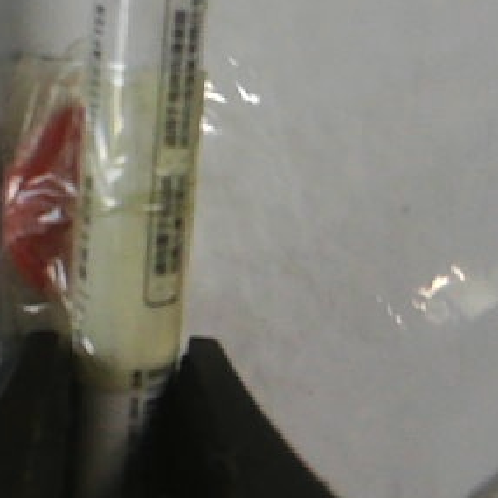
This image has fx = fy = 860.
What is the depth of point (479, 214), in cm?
22.1
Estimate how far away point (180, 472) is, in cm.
9.8
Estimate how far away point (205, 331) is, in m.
0.164
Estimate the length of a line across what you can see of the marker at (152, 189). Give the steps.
Physical span ≈ 1.3 cm
Edge pixels: (82, 184), (192, 193)
Span in pixels = sqrt((192 - 82)^2 + (193 - 184)^2) = 110 px
